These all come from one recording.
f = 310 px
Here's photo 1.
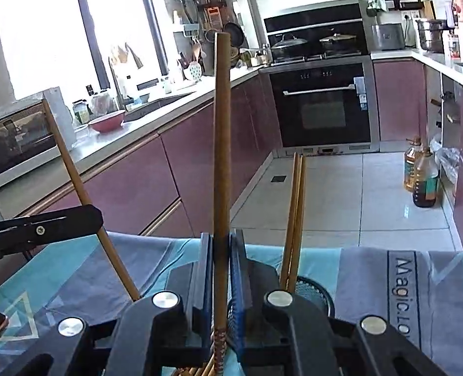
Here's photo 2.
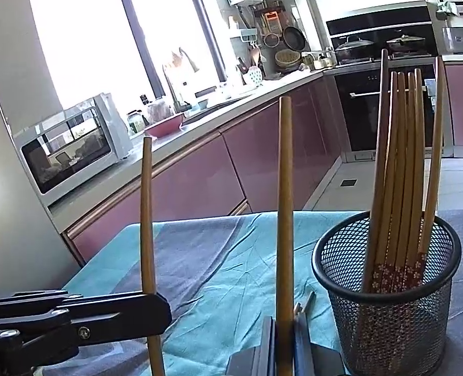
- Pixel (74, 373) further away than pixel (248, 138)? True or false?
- false
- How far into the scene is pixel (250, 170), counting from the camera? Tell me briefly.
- Depth: 136 cm.
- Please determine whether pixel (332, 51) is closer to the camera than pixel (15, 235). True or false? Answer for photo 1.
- false
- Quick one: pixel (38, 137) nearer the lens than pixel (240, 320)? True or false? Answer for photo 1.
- false
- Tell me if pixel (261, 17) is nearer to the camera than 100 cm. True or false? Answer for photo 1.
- false
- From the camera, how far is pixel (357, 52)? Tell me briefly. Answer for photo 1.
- That's 202 cm.
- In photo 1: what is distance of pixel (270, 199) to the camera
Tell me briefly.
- Maybe 201 cm.
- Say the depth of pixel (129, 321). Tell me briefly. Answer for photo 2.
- About 12 cm.
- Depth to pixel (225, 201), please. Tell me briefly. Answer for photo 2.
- Somewhere near 121 cm.
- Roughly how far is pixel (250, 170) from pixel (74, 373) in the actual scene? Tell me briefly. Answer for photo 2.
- Around 115 cm.
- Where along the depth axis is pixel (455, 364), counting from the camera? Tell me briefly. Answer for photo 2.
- Somewhere near 15 cm.
